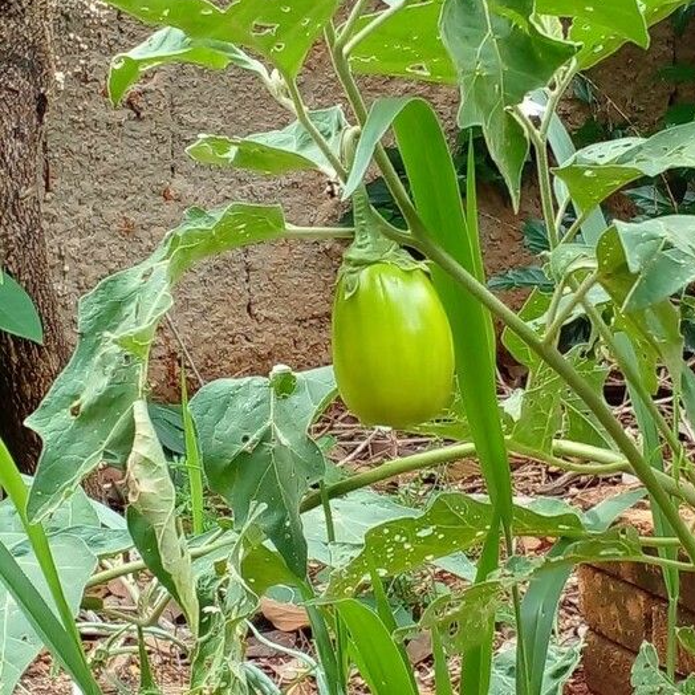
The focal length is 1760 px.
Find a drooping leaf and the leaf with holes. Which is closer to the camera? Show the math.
Drooping leaf: at (454, 297), depth ≈ 107.5 cm
Leaf with holes: at (125, 349), depth ≈ 93.7 cm
Comparison: 93.7 < 107.5
Closer to the camera: leaf with holes
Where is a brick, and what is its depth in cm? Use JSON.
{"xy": [687, 582], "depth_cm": 173.4}
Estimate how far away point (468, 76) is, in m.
0.833
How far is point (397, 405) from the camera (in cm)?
99.9
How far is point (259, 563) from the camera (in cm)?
112.6
